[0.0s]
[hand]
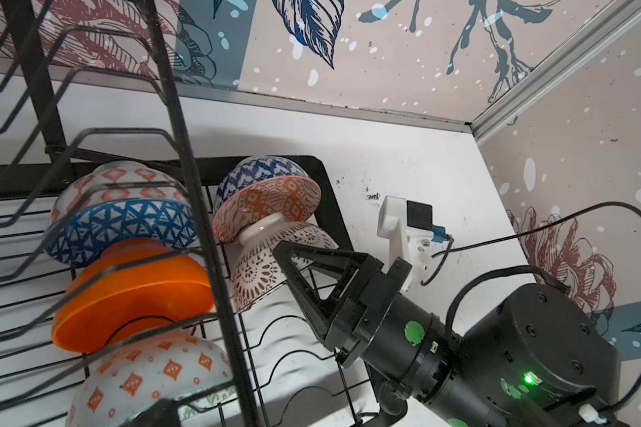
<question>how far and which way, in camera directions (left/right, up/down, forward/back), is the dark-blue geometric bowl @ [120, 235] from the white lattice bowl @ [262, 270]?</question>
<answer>Left: 10.6 centimeters, up: 2.8 centimeters and back: 2.2 centimeters.</answer>
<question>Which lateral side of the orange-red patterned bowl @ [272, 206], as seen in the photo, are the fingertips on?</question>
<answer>Right.</answer>
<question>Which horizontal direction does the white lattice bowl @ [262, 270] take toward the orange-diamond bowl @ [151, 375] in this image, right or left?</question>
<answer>Left.</answer>
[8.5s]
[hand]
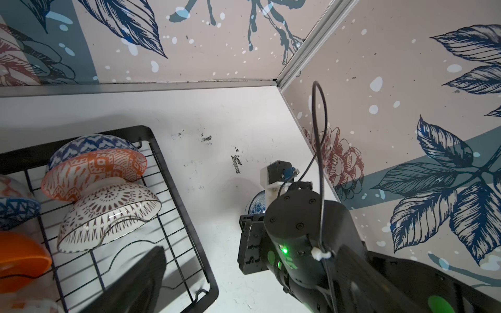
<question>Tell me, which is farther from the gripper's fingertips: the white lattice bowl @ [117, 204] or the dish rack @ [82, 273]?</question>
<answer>The dish rack.</answer>
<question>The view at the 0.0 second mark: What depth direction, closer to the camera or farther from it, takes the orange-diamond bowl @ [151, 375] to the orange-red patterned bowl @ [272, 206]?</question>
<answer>Farther.</answer>
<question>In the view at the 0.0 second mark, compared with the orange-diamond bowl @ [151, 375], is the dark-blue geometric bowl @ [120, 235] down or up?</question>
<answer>Up.</answer>
